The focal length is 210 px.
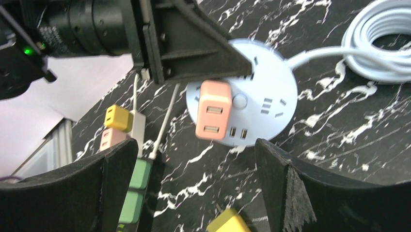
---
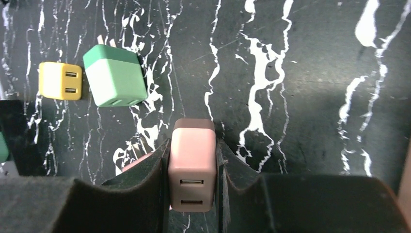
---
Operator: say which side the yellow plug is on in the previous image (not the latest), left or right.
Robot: Left.
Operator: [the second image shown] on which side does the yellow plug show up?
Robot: Left.
